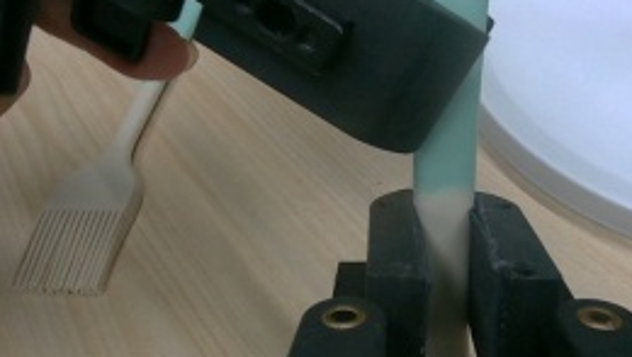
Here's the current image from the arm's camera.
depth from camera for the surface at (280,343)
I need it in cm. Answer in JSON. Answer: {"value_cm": 15.6}
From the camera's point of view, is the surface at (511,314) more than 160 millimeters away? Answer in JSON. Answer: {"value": false}
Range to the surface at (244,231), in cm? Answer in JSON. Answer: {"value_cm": 18.4}
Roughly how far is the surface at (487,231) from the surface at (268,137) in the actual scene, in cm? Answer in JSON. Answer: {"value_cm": 13.9}
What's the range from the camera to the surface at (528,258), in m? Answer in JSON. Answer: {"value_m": 0.074}
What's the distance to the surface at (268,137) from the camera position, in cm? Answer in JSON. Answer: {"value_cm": 21.2}
